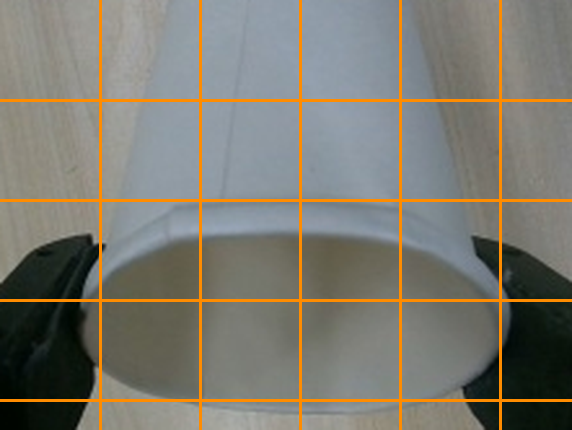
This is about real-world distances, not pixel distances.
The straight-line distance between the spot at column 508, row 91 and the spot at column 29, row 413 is 16.3 cm.
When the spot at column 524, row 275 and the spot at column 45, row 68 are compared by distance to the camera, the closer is the spot at column 524, row 275.
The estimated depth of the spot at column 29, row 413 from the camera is 6.3 cm.
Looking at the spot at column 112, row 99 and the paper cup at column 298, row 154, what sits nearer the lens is the paper cup at column 298, row 154.
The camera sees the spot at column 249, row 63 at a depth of 7.3 cm.
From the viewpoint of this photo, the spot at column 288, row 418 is 19.1 cm away.
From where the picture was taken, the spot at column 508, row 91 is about 17.9 cm away.
